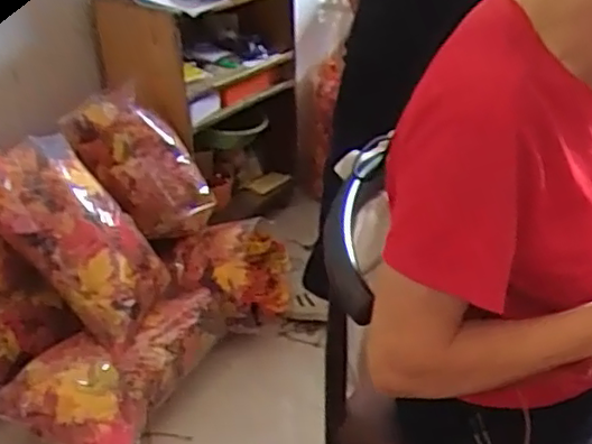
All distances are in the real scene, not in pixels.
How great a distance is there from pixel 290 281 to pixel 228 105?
637 millimetres

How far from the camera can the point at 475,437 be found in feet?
2.643

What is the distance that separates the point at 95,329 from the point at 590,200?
1160mm

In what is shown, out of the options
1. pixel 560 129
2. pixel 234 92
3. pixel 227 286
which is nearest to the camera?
pixel 560 129

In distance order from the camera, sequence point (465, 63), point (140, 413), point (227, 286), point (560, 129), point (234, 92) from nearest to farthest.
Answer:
point (465, 63) → point (560, 129) → point (140, 413) → point (227, 286) → point (234, 92)

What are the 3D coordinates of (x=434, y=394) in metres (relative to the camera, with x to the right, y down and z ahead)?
(0.138, 0.171, 0.698)

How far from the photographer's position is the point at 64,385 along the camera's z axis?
1.492m

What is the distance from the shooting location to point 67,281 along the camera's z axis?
1.551 m

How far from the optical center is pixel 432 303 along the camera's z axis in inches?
26.79

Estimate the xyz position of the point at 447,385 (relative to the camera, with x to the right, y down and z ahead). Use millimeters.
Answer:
(149, 160, 688)

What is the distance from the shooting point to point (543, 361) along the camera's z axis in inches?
27.10

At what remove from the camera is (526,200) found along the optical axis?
2.186ft

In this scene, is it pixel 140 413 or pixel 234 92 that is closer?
pixel 140 413

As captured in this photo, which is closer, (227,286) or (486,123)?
(486,123)

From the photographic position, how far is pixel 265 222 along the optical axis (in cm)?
186.2

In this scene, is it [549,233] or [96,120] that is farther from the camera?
[96,120]

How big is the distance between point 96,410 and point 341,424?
2.176ft

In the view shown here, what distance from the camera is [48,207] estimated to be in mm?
1530

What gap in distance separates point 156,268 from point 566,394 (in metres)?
1.125

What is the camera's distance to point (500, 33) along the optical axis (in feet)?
1.929

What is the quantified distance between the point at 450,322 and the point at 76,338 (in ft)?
3.770

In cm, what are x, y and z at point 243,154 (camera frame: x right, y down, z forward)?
(-17.9, -23.4, 245.0)

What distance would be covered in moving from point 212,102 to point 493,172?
5.226 ft
